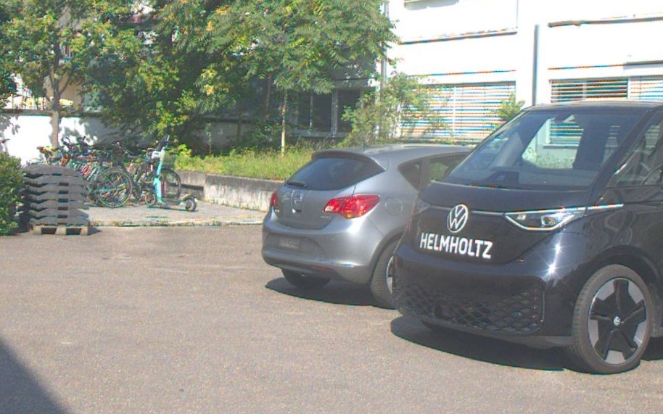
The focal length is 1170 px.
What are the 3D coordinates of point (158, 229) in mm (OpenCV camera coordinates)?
(-2768, 342, 18625)

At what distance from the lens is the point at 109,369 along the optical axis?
24.5 ft

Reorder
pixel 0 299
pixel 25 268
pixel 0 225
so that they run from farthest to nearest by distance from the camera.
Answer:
pixel 0 225 > pixel 25 268 > pixel 0 299

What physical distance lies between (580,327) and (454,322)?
1.03 meters

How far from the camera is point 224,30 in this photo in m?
24.9

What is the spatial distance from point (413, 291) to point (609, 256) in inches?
57.0

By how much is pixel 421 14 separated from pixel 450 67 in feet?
6.31

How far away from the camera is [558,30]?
76.2ft

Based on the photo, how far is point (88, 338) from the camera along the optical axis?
8.45 meters

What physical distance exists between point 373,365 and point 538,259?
1.33 m

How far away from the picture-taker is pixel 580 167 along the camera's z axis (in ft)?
28.3

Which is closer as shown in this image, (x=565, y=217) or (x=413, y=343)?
(x=565, y=217)

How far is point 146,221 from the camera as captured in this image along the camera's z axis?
19385 mm

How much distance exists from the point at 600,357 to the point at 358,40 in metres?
17.0

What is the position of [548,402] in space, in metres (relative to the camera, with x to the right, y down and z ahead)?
(1.32, 1.13, 7.24)

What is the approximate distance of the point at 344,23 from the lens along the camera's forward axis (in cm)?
2466

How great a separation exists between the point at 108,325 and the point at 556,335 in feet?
11.1

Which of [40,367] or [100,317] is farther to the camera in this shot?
[100,317]

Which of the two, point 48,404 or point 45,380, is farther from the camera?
point 45,380

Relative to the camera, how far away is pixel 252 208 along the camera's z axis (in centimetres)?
2236

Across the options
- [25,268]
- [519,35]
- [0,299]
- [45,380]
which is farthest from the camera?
[519,35]

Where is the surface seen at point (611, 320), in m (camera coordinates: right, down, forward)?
(1.93, 0.74, 8.21)

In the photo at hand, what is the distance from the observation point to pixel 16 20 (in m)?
24.4
